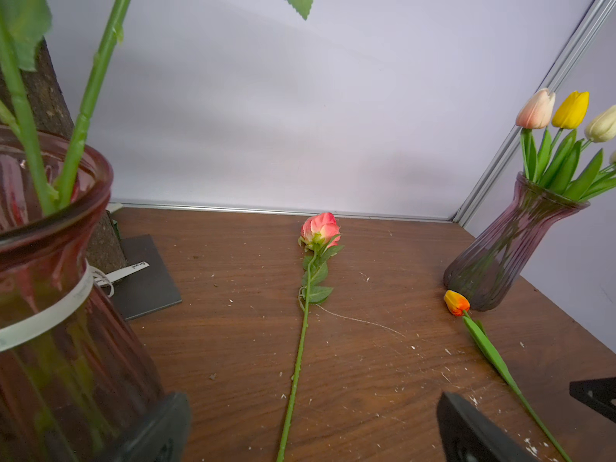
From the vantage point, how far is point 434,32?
511 mm

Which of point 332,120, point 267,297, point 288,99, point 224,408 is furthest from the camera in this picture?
point 332,120

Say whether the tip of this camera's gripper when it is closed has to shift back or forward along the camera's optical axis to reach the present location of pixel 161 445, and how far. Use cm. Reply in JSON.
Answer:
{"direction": "back", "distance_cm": 2.0}

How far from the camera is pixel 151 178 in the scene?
1.562ft

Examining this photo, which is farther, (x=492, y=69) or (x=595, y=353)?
(x=492, y=69)

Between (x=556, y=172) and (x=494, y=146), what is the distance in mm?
389

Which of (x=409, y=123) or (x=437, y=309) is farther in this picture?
(x=409, y=123)

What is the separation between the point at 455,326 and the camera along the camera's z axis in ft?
1.38

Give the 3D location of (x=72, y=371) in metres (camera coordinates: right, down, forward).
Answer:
(-0.119, 0.066, 0.128)

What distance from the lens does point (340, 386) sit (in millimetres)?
290

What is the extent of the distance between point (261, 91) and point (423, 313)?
0.45 meters

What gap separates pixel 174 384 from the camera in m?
0.25

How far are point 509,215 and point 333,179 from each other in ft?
1.11

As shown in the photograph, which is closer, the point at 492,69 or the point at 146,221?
the point at 146,221

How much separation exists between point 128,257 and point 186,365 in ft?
0.59

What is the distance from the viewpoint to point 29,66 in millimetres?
101

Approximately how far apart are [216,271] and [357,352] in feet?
0.74

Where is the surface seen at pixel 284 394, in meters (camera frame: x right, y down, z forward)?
(-0.025, 0.164, 0.268)

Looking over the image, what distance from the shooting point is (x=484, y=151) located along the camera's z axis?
72.3cm

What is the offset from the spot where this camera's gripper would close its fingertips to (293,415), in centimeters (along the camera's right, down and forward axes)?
(-1.6, 12.0, 16.2)

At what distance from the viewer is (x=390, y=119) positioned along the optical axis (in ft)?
1.90

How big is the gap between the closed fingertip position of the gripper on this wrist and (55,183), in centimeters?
14.1

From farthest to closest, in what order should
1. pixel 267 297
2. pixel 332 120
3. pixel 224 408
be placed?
pixel 332 120 → pixel 267 297 → pixel 224 408

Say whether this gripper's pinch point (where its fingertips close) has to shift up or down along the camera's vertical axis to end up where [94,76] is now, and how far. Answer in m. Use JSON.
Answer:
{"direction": "up", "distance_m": 0.118}

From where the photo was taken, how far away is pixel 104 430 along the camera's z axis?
0.15 meters

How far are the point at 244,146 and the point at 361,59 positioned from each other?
262 mm

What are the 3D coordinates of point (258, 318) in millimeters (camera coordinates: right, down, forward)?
(-64, 109, 336)
